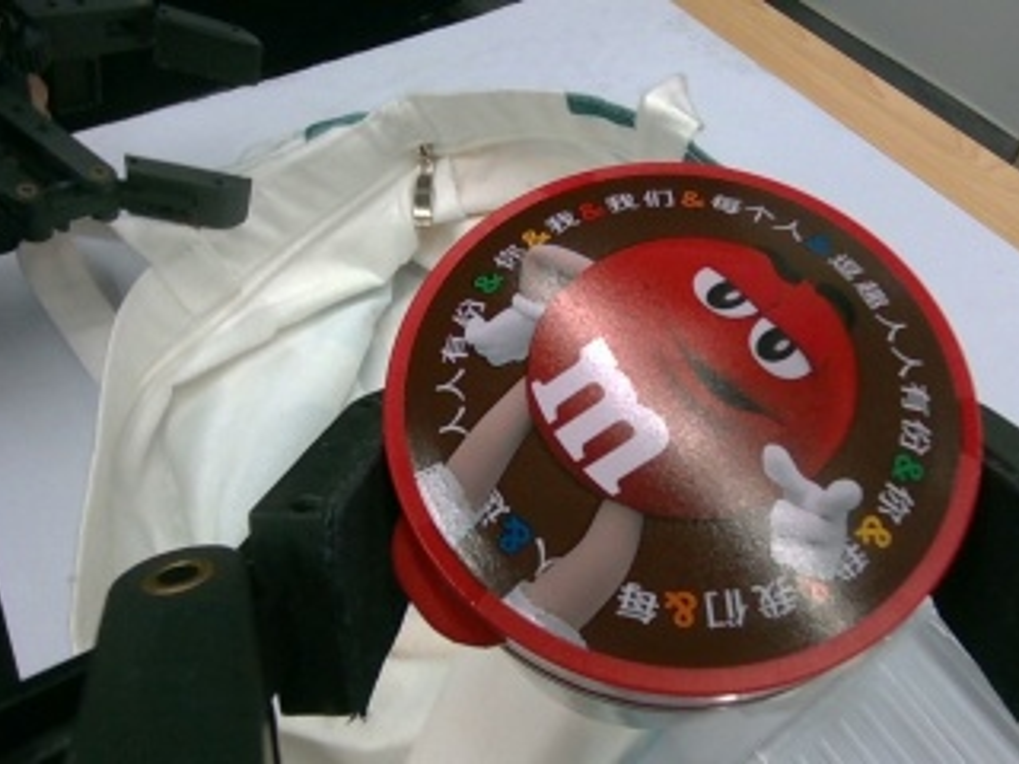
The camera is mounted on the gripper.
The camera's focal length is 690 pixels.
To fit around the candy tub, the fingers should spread 67 mm.
